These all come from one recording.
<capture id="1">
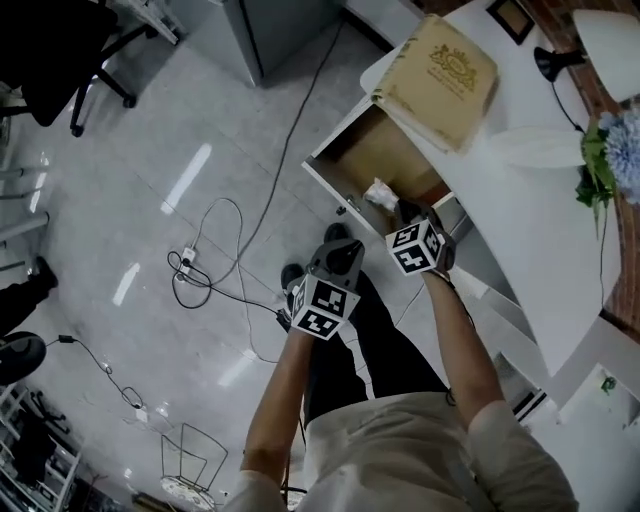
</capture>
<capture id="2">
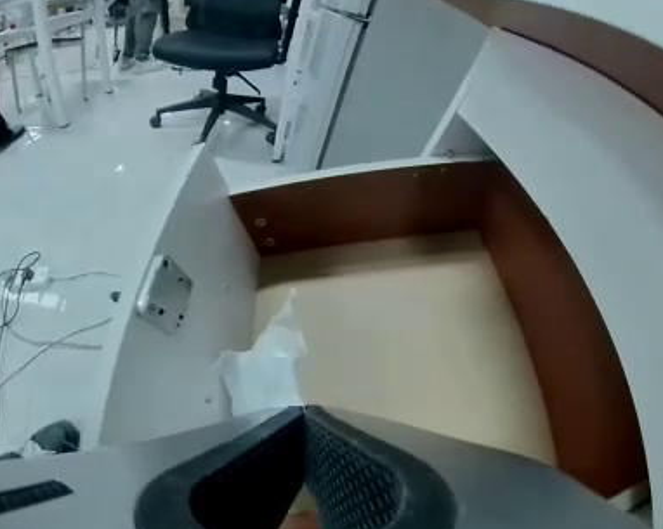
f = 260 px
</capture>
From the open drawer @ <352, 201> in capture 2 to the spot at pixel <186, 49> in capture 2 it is 109.4 centimetres.
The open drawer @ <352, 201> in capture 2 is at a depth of 26.5 centimetres.
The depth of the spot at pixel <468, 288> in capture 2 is 26.1 centimetres.
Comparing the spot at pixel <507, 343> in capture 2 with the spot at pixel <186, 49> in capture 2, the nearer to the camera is the spot at pixel <507, 343> in capture 2.
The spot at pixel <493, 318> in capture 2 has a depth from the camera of 23.8 centimetres.
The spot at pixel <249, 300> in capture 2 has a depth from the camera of 26.7 centimetres.
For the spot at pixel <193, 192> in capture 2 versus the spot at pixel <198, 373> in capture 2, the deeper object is the spot at pixel <193, 192> in capture 2.
